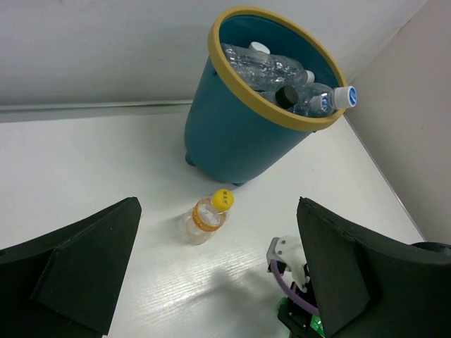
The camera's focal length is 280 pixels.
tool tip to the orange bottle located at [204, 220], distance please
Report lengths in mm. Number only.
312
